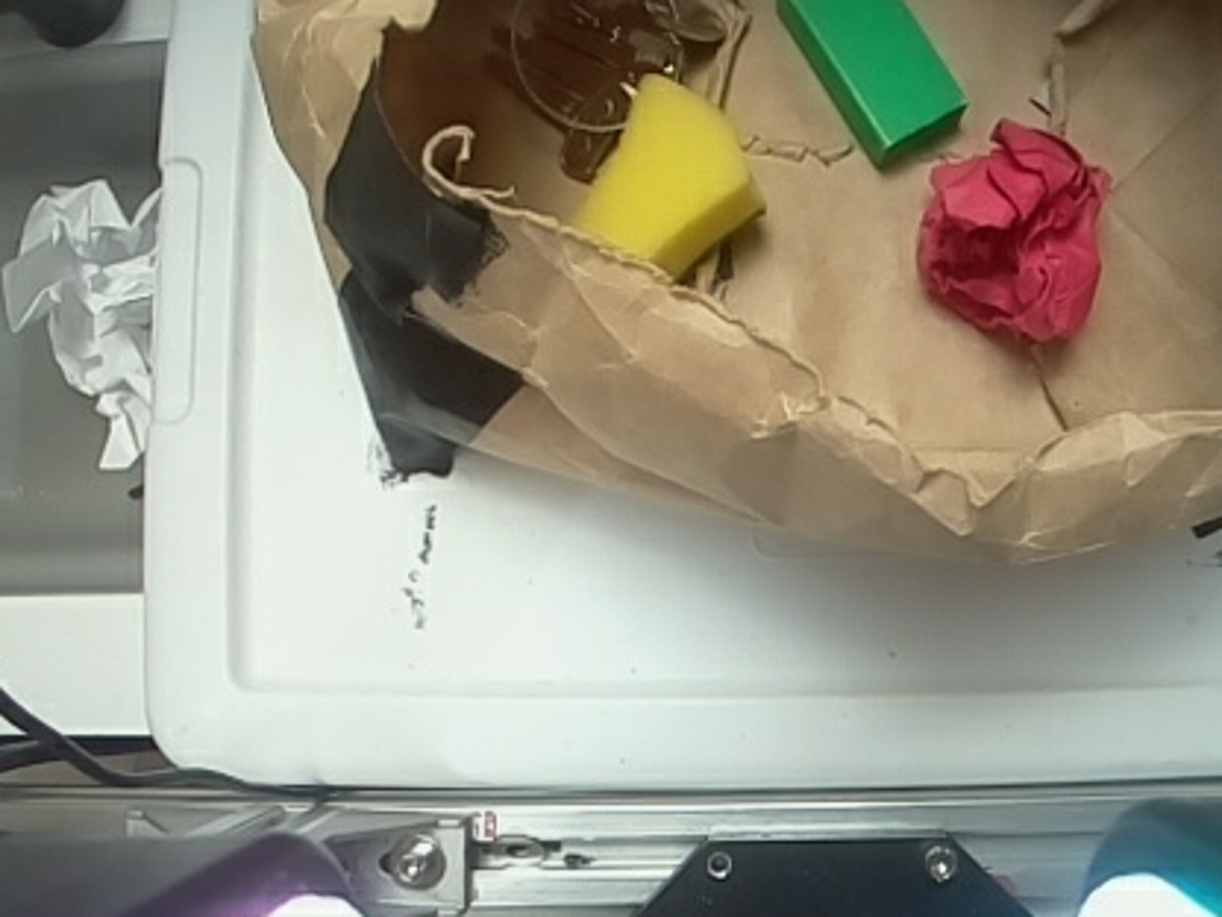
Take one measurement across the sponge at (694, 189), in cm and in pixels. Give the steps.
Real span ~ 4.1 cm
Endpoints: (614, 152), (753, 217)
Span in the image = sqrt((753 - 614)**2 + (217 - 152)**2) = 153 px
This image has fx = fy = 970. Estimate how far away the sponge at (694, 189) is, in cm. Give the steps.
Distance from the camera = focal length * real span / span in the image = 970 * 4.1 / 153 = 26.0 cm
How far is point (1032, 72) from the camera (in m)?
0.290
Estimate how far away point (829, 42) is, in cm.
28.0
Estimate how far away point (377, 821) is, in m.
0.284
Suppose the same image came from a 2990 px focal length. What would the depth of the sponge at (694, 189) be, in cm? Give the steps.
Distance from the camera = focal length * real span / span in the image = 2990 * 4.1 / 153 = 80.1 cm
